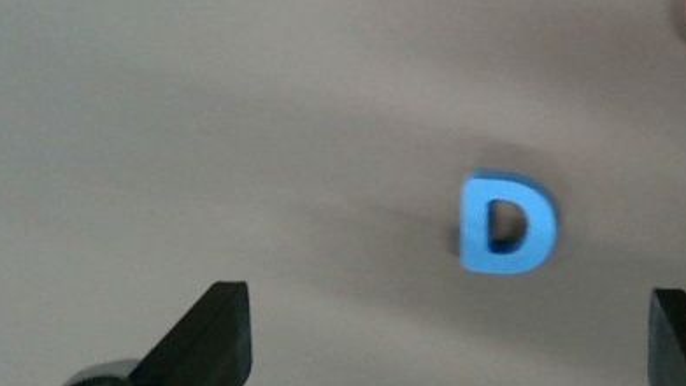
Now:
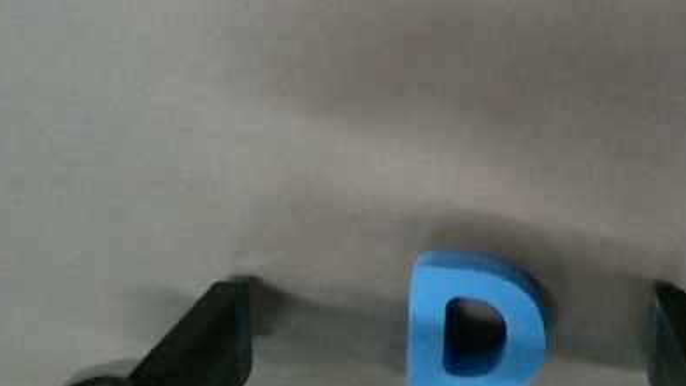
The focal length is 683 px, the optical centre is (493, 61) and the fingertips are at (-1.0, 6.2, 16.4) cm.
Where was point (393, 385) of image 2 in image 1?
[451, 260]
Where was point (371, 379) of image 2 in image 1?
[436, 259]
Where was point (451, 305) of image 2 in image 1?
[490, 204]
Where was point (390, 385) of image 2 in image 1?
[448, 260]
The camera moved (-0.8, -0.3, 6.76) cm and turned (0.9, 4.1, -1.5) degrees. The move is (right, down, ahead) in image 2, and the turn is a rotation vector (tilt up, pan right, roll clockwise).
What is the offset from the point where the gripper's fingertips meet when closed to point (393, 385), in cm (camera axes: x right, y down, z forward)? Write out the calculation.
Same point in image 1: (451, 260)
Lens distortion: small
Without the rotation = (451, 260) rotated by (-0.9, -4.1, 1.5) degrees = (396, 271)
Shift in y = 271 - 385 = -114 px
Pixels from centre = 271 - 61 = 210 px
Depth = (focal length · move down - pixels from centre · move ahead) / shift = (683 · (-0.3) - 210 · 6.76) / (-114) = (-204.9 - 1419.6) / (-114) = -1624.5 / (-114) = 14.2 cm
Right of the camera = (x - centre x) · depth / focal length = (393 - 493) · 14.2 / 683 = -2.1 cm
Down from the camera = (y - centre y) · depth / focal length = (385 - 61) · 14.2 / 683 = 6.7 cm
From the fingertips = (right, down, depth) - fingertips = (-2.1, 6.7, 14.2) - (-1.0, 6.2, 16.4) = (-1.1, 0.5, -2.2) cm
Is that point where the fingertips would close? yes
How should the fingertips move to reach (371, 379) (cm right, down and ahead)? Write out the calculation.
Same point in image 1: (436, 259)
Lens distortion: small
Without the rotation = (436, 259) rotated by (-0.9, -4.1, 1.5) degrees = (381, 270)
Shift in y = 270 - 379 = -109 px
Pixels from centre = 270 - 61 = 209 px
Depth = (focal length · move down - pixels from centre · move ahead) / shift = (683 · (-0.3) - 209 · 6.76) / (-109) = (-204.9 - 1412.84) / (-109) = -1617.74 / (-109) = 14.8 cm
Right of the camera = (x - centre x) · depth / focal length = (371 - 493) · 14.8 / 683 = -2.6 cm
Down from the camera = (y - centre y) · depth / focal length = (379 - 61) · 14.8 / 683 = 6.9 cm
From the fingertips = (right, down, depth) - fingertips = (-2.6, 6.9, 14.8) - (-1.0, 6.2, 16.4) = (-1.6, 0.7, -1.6) cm
Is that point where the fingertips would close? yes
